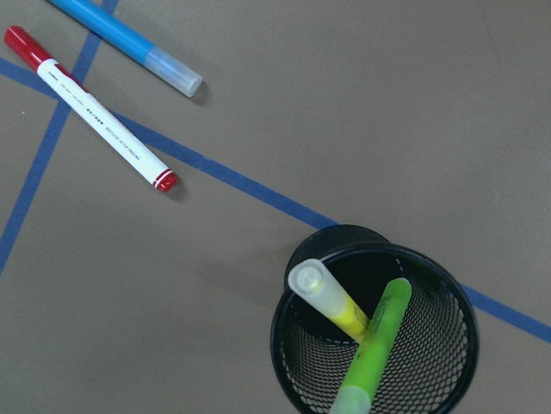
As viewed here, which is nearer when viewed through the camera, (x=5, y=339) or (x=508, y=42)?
(x=508, y=42)

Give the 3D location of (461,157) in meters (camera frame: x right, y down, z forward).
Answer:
(0.120, -0.031, 0.256)

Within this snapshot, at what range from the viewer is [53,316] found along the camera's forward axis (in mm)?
277

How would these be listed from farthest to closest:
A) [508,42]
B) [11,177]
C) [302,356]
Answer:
[11,177] → [508,42] → [302,356]

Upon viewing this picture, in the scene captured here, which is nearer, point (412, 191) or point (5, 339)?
point (412, 191)

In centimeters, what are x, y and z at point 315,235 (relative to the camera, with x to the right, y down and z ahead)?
(2.6, 2.0, 26.0)

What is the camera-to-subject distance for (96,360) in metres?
0.278

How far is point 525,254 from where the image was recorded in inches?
10.15

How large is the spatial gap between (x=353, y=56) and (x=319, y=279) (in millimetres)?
163

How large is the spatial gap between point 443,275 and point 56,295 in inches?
9.89

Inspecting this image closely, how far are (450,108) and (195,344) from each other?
0.231 metres

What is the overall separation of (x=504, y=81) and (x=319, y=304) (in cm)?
19.5

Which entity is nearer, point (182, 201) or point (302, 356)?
point (302, 356)

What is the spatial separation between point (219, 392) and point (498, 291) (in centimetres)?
19.9

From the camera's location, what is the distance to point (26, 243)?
27.5cm

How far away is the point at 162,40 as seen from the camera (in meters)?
0.263

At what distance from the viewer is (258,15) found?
258 millimetres

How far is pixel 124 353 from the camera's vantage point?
0.276 meters

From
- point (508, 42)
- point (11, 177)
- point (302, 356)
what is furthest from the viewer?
point (11, 177)

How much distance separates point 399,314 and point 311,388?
6.8 cm

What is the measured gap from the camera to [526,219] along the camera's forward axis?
257 mm

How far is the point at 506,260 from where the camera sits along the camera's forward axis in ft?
0.849

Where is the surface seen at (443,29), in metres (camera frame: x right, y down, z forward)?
(0.107, -0.112, 0.253)
